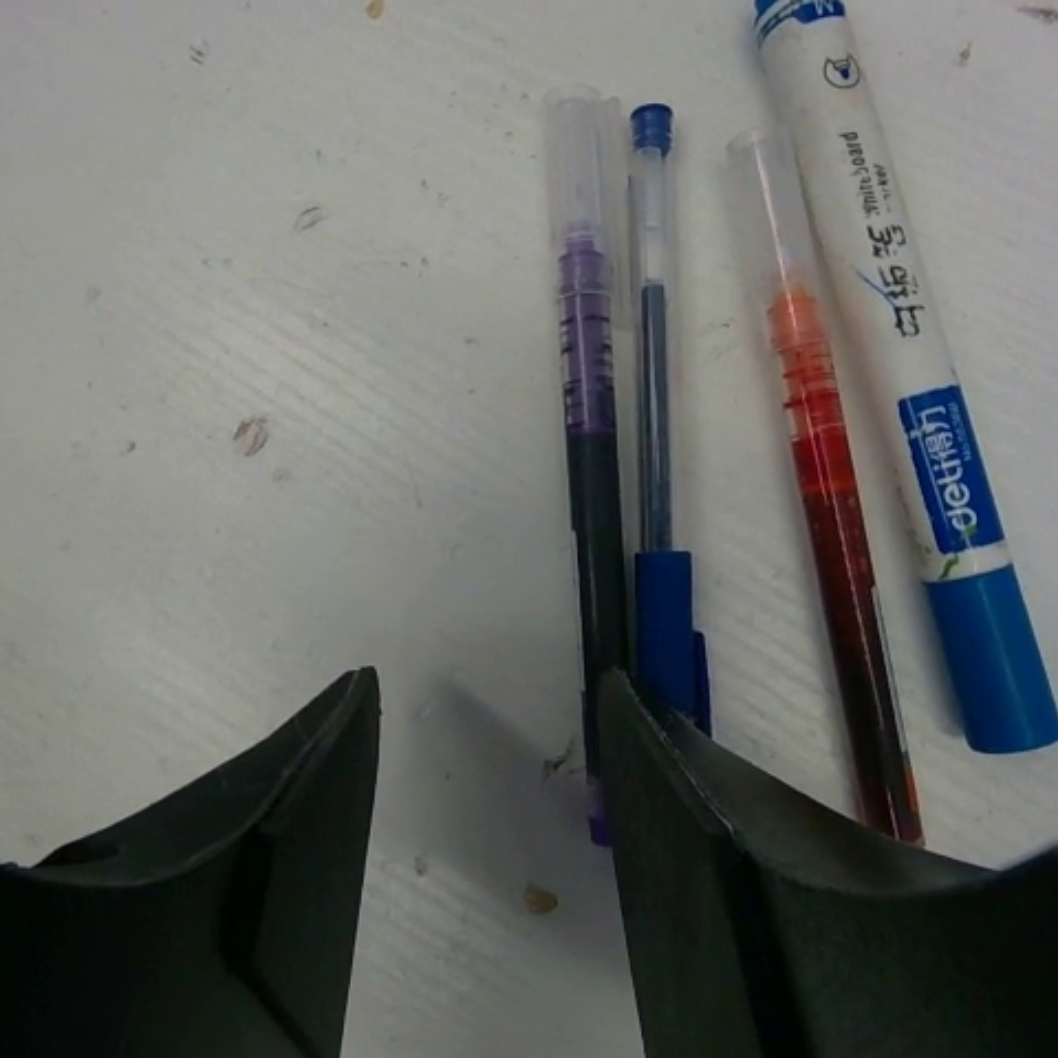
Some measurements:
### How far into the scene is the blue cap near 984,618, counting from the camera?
Depth: 5.8 in.

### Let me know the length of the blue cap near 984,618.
1.2 in.

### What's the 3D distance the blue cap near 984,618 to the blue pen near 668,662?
My estimate is 2.1 in.

